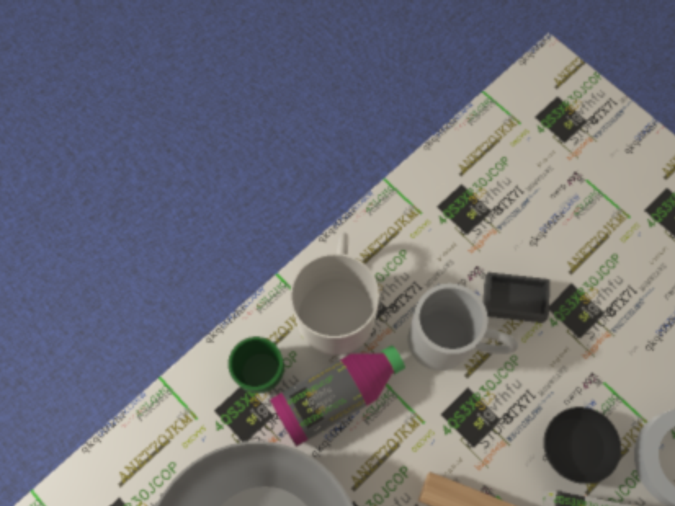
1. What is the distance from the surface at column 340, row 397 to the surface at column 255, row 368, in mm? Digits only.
118
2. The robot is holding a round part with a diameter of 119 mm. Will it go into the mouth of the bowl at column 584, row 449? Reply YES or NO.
NO.
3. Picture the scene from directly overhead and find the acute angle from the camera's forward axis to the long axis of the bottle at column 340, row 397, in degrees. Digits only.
63
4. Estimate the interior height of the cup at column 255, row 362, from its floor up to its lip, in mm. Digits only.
50
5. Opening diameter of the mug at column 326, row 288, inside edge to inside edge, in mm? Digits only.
89
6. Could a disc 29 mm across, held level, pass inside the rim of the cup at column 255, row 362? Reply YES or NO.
YES.
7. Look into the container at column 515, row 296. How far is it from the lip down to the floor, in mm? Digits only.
18
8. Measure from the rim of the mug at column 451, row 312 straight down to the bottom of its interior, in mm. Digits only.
93
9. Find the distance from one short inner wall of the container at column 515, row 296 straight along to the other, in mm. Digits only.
63
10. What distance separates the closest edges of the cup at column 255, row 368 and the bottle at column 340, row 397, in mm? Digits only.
9
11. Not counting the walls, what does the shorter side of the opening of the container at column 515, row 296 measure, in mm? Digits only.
39
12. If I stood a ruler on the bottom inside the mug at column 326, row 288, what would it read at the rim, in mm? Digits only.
82
